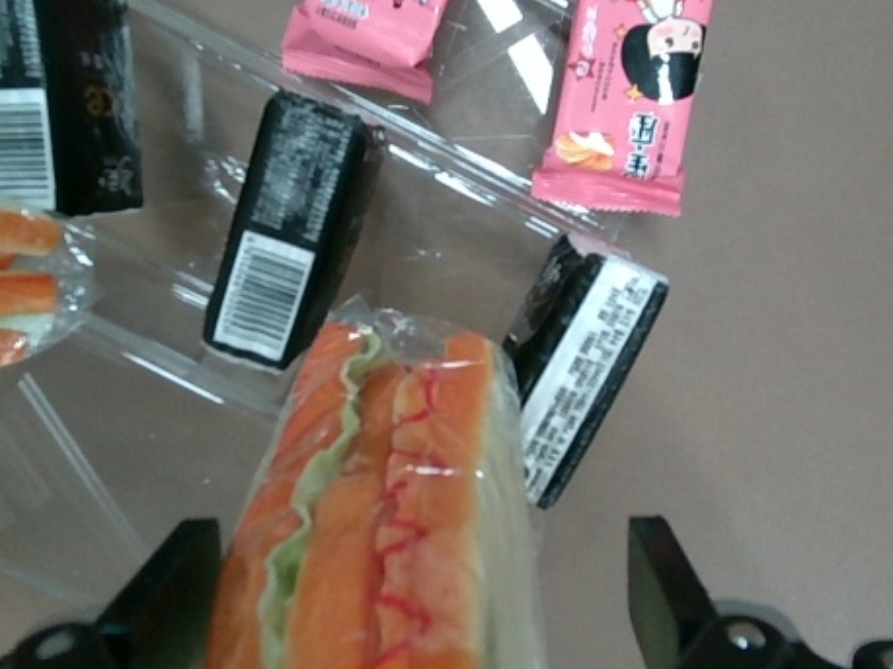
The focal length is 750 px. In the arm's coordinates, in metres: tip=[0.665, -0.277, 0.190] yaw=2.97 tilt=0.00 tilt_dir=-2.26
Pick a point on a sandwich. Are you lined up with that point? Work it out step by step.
Sandwich: pixel (381, 554)
Going straight down, the gripper lands at: (431, 530)
Offset right in the picture ≈ -0.007 m
Offset up in the picture ≈ 0.007 m, after correcting for the viewing angle (in raw pixels, the point is below the landing spot)
Picture right, in the arm's axes = (cos(yaw), sin(yaw)) = (cos(2.97), sin(2.97)) = (-0.985, 0.171)
Picture up, in the arm's axes = (-sin(yaw), cos(yaw)) = (-0.171, -0.985)
Move = offset right × picture right + offset up × picture up = -0.007 × (-0.985, 0.171) + 0.007 × (-0.171, -0.985) = (0.006, -0.008) m
Target = tip + move = (0.665, -0.277) + (0.006, -0.008) = (0.671, -0.285) m
Distance to move = √(0.006² + (-0.008)²) = 0.010 m
Lined up (within 0.02 m)? 0.010 < 0.02, so yes
